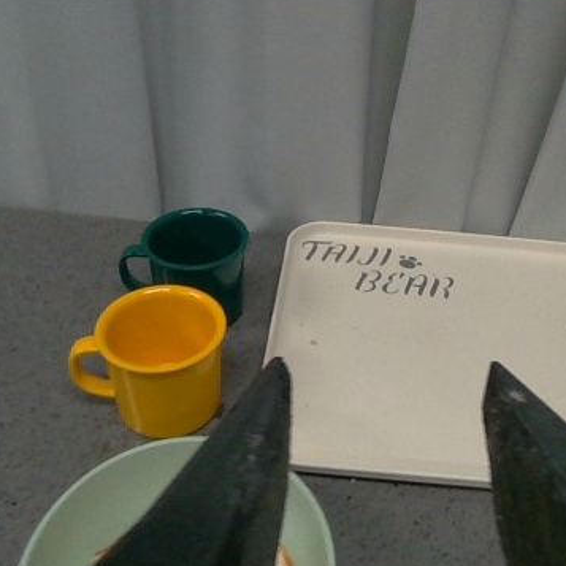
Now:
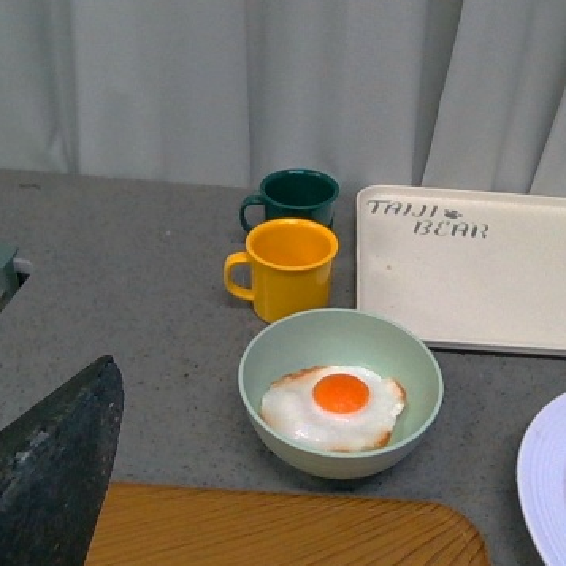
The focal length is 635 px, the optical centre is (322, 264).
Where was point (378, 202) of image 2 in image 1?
[316, 243]
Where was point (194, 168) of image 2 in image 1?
[89, 196]
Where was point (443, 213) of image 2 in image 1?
[397, 260]
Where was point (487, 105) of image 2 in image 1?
[453, 125]
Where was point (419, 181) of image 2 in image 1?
[370, 217]
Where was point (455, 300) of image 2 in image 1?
[396, 395]
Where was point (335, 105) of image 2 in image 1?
[259, 121]
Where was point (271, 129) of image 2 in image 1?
[182, 149]
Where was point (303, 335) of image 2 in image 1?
[150, 478]
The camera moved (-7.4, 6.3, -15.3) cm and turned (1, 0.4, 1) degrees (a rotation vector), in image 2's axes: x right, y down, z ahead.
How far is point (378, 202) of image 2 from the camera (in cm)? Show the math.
Match in image 1: (316, 243)
Lens distortion: small
With the camera's turn undone = (316, 243) rotated by (-1, -0.4, -1) degrees = (311, 254)
Disparity in x = 311 − 378 = -67 px
Pixels from centre = 311 − 322 = -11 px
Depth = (focal length × move right − pixels from centre × move ahead) ÷ disparity = (635 × (-7.4) − (-11) × (-15.3)) ÷ (-67) = (-4699 − 168.3) ÷ (-67) = -4867.3 ÷ (-67) = 72.6 cm
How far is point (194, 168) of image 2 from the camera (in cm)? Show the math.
Match in image 1: (89, 196)
Lens distortion: small
With the camera's turn undone = (89, 196) rotated by (-1, -0.4, -1) degrees = (83, 211)
Disparity in x = 83 − 194 = -111 px
Pixels from centre = 83 − 322 = -239 px
Depth = (focal length × move right − pixels from centre × move ahead) ÷ disparity = (635 × (-7.4) − (-239) × (-15.3)) ÷ (-111) = (-4699 − 3656.7) ÷ (-111) = -8355.7 ÷ (-111) = 75.3 cm
